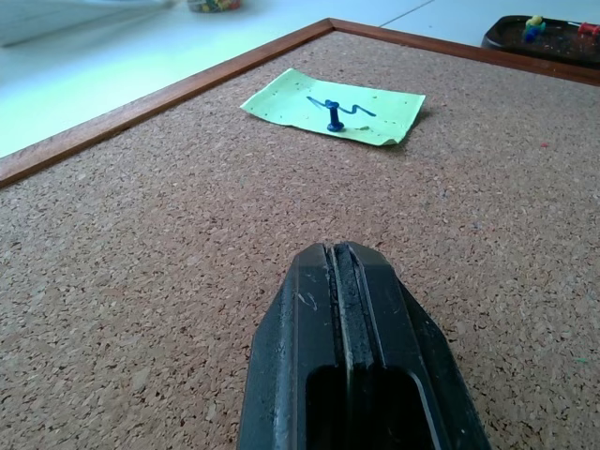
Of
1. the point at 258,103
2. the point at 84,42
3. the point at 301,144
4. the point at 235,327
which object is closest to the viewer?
the point at 235,327

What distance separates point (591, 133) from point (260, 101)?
0.539 ft

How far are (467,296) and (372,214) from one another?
4.4 cm

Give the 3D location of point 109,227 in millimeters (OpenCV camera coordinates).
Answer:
(-68, -1, 132)

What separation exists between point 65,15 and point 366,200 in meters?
0.35

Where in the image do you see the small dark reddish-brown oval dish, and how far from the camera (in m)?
[545,34], 0.281 m

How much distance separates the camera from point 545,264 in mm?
118

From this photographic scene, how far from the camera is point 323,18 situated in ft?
1.09

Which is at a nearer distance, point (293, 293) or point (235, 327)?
point (293, 293)

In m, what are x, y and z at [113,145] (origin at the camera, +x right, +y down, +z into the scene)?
(-0.086, -0.040, 0.172)

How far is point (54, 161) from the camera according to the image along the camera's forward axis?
0.531 feet

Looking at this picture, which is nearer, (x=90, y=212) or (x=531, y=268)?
(x=531, y=268)

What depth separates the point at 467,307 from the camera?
0.11 metres

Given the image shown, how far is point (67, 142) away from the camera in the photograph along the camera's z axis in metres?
0.17

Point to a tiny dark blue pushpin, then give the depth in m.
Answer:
(332, 118), 0.180 m

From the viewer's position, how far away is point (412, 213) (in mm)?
136

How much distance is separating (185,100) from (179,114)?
0.02 metres

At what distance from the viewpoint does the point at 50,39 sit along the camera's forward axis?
30.4 cm

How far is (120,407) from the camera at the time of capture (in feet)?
0.29
